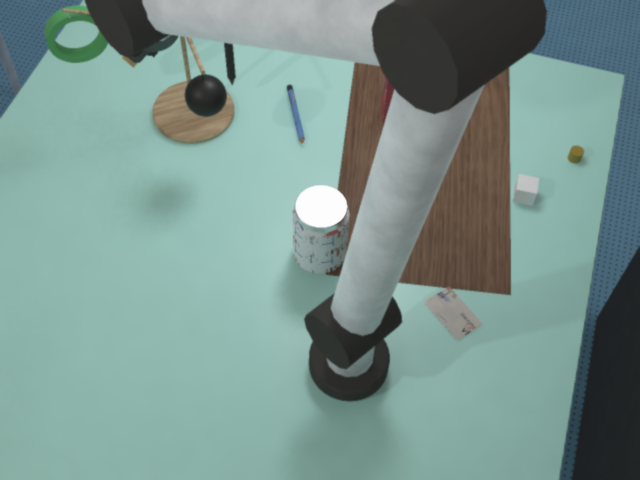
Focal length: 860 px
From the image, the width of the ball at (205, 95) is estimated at 0.07 metres.
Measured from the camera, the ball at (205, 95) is 1.37 metres away.
